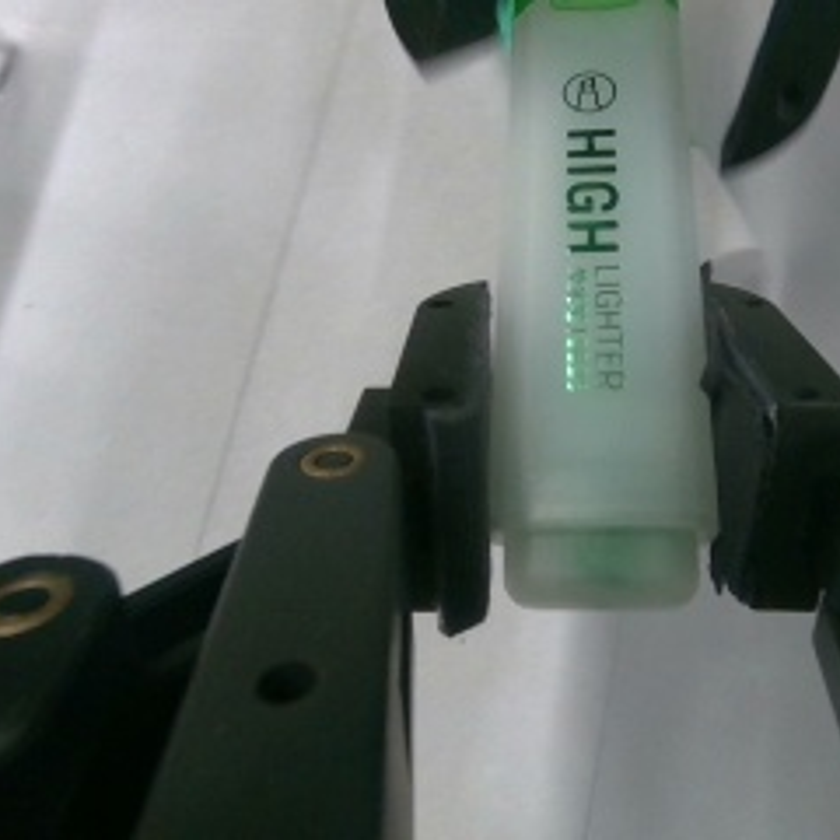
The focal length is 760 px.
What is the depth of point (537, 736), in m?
0.146
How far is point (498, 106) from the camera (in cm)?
18.2
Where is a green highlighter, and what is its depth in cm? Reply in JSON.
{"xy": [603, 474], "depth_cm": 7.3}
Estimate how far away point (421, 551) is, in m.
0.073
